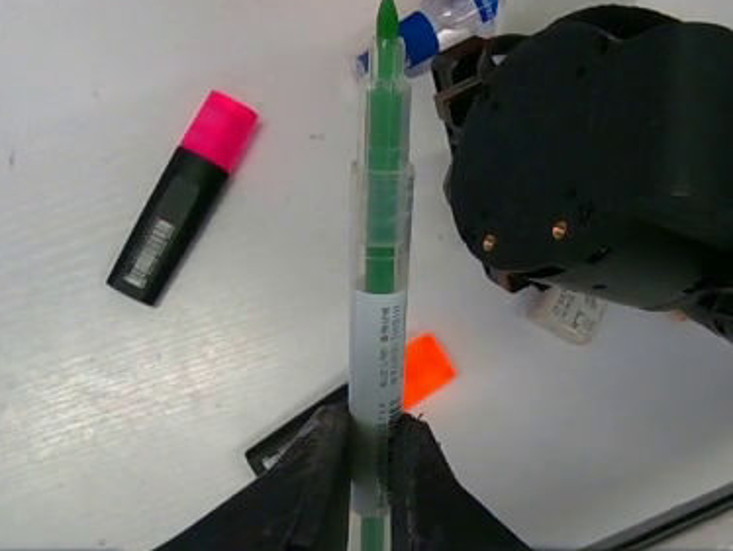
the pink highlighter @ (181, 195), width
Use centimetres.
2.7 cm.

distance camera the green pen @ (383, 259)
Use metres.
0.121 m.

